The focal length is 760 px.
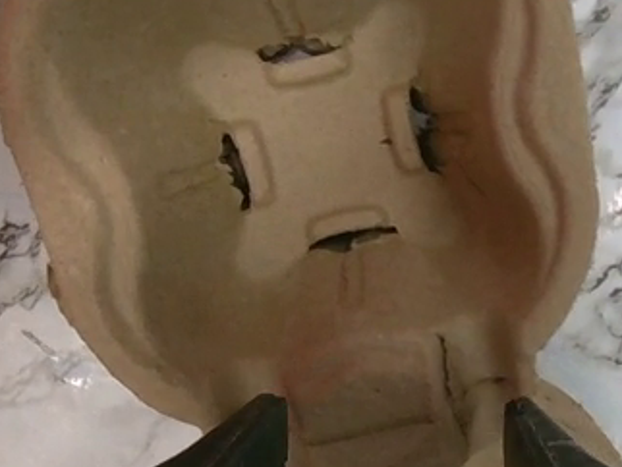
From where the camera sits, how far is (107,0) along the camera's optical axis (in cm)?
15.2

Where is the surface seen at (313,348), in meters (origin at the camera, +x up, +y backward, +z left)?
(-0.024, -0.156, -0.001)

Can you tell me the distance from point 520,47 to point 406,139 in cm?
4.2

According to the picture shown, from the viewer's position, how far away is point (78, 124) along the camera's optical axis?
0.152 m

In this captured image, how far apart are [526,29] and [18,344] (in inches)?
6.48

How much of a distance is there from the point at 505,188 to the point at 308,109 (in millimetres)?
53

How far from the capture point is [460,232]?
0.577 ft

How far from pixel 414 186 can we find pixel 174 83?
0.192 ft

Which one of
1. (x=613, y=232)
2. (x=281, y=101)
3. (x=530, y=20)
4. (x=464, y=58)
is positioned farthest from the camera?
(x=613, y=232)

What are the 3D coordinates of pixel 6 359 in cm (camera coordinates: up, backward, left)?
(-3.7, -22.7, 8.6)

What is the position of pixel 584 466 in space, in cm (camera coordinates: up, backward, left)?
(-3.2, -9.7, -3.7)

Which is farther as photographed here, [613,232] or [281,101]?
[613,232]

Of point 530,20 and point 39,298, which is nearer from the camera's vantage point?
point 530,20

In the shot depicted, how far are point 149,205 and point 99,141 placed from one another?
0.049ft

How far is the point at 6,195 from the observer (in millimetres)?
219

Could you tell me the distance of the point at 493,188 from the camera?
0.162 m

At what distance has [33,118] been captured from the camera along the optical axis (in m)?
0.147

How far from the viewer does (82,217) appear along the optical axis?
150mm

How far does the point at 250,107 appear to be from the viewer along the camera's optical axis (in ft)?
0.603

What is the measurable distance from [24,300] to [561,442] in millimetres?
165

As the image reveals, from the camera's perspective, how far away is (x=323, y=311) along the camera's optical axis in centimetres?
16.6

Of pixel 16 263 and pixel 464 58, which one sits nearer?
pixel 464 58

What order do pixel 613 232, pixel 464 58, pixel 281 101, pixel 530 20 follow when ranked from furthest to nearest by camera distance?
pixel 613 232 > pixel 281 101 > pixel 464 58 > pixel 530 20
